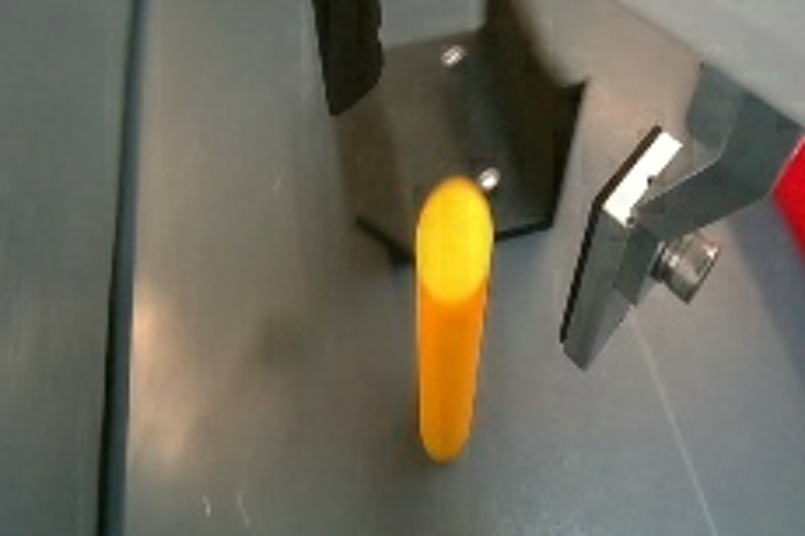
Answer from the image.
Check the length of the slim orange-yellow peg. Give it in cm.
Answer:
10.1 cm
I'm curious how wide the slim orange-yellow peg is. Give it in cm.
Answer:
1.9 cm
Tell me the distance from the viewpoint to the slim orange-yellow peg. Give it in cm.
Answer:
16.3 cm
